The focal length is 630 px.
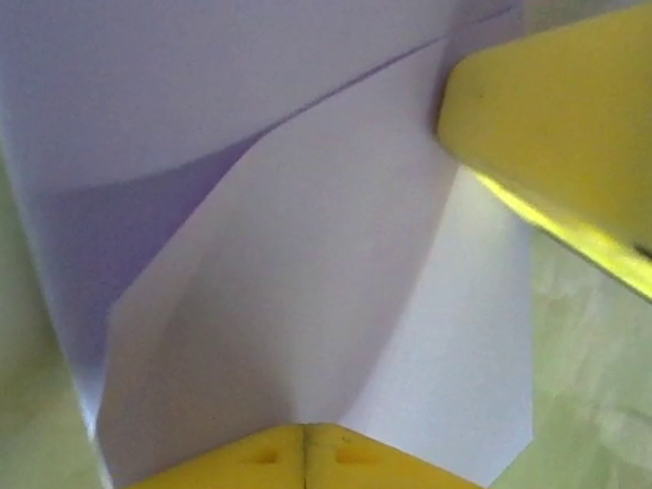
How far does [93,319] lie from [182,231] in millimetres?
14

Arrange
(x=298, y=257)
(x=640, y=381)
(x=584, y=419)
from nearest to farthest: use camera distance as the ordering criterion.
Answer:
(x=298, y=257), (x=584, y=419), (x=640, y=381)

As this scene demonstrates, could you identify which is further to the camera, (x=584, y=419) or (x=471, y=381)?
(x=584, y=419)

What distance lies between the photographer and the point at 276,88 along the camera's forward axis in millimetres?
81

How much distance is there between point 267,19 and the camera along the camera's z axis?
77 millimetres

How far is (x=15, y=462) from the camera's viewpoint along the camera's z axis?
6.6 centimetres

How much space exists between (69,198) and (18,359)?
0.017 m

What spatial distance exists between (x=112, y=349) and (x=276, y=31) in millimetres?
44

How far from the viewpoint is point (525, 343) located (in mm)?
145

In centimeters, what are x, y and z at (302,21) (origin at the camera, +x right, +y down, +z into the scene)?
(-0.3, -2.9, 8.1)

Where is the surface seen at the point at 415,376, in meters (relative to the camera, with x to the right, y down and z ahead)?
(0.016, 0.024, 0.116)

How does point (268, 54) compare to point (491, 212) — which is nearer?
point (268, 54)

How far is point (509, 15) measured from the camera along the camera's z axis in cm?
11.5

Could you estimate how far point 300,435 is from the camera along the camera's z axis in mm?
86

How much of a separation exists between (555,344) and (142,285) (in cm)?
11.7

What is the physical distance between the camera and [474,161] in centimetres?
9.9

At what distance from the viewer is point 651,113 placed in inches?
3.19

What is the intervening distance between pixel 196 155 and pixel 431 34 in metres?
0.048

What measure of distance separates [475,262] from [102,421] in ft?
0.253

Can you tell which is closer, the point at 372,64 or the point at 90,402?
the point at 90,402

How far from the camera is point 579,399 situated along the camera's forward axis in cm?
17.6

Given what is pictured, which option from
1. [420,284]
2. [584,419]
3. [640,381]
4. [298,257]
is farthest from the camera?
[640,381]

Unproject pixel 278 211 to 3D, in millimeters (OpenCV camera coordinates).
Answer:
(-7, -5, 85)
